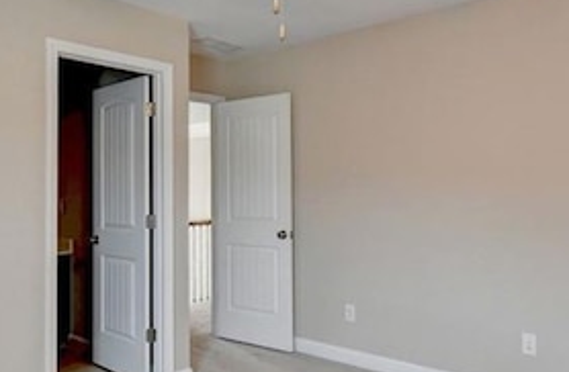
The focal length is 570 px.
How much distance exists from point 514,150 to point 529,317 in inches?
37.3

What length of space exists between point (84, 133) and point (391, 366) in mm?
2801

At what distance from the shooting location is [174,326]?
348 cm

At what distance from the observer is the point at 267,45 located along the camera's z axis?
4381 millimetres

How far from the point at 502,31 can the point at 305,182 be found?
1680mm

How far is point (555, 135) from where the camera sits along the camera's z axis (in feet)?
10.4

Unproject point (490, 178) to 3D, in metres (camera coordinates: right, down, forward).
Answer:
(1.20, -0.04, 3.40)

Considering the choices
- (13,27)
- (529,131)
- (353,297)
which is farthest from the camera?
(353,297)

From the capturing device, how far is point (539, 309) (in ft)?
10.6

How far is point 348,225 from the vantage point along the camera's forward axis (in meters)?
4.04

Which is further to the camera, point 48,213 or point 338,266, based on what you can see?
point 338,266

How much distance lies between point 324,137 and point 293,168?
0.35 meters

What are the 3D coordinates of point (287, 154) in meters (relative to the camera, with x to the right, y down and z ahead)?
(0.01, -0.24, 4.31)

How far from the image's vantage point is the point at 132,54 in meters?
3.26

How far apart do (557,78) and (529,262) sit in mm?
1024

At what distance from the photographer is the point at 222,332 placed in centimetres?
466

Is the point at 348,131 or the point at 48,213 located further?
the point at 348,131

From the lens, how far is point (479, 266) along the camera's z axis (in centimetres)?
345

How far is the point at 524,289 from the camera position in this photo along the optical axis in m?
3.28

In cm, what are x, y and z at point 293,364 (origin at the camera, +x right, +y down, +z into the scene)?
(6, 125, 398)

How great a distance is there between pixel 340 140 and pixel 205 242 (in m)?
3.08

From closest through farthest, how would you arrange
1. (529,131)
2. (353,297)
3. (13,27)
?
(13,27) < (529,131) < (353,297)

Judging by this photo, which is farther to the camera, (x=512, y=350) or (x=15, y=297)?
(x=512, y=350)
